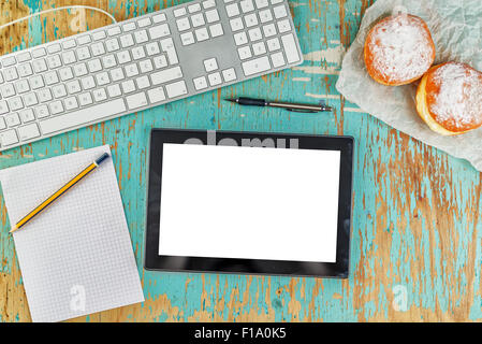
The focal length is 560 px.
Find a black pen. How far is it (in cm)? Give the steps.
Position in the image: (279, 104)
Opposite edges: (224, 99), (331, 110)
Apparent span = sqrt((331 - 224)**2 + (110 - 99)**2) = 108 px
Physical span ~ 13.1 cm
Distance from the camera = focal length * physical span / apparent span = 560 * 13.1 / 108 = 67.9 cm
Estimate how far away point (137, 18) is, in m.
0.680
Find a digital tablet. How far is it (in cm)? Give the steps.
Position in the image: (249, 202)
Opposite edges: (148, 198), (350, 206)
Apparent span = sqrt((350 - 148)**2 + (206 - 198)**2) = 202 px
Physical span ~ 24.0 cm
Distance from the camera = focal length * physical span / apparent span = 560 * 24.0 / 202 = 66.5 cm
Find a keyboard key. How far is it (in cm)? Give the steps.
Position in the image: (83, 116)
Opposite edges: (41, 128), (125, 104)
Apparent span = sqrt((125 - 41)**2 + (128 - 104)**2) = 87 px
Physical span ~ 10.5 cm
Distance from the camera = focal length * physical span / apparent span = 560 * 10.5 / 87 = 67.6 cm
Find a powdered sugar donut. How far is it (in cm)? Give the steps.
Position in the image: (398, 49)
Opposite edges: (375, 80), (423, 20)
Apparent span = sqrt((423 - 375)**2 + (80 - 20)**2) = 77 px
Physical span ~ 8.6 cm
Distance from the camera = focal length * physical span / apparent span = 560 * 8.6 / 77 = 62.5 cm
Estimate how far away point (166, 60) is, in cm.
67.8
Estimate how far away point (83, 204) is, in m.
0.690
